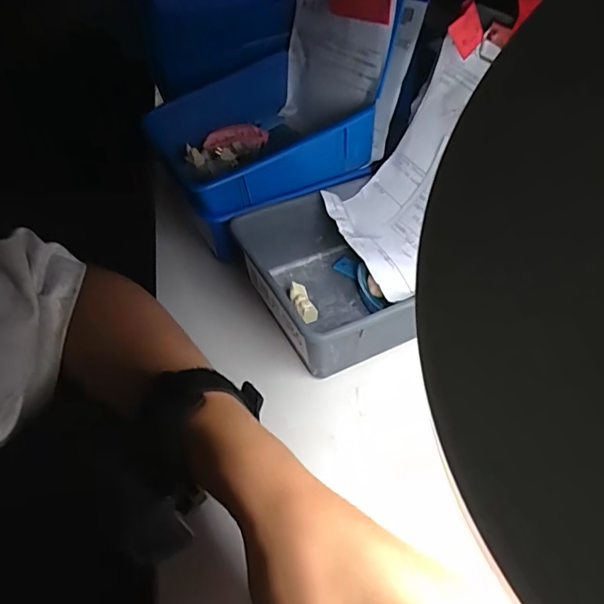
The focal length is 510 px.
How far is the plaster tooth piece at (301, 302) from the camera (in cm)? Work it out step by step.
Edge pixels: (291, 282), (313, 322)
Actual size ≈ 3.9 cm
Apparent size = √((313 - 291)² + (322 - 282)²) = 46 px
Depth = focal length × actual size / apparent size = 510 × 3.9 / 46 = 43.2 cm
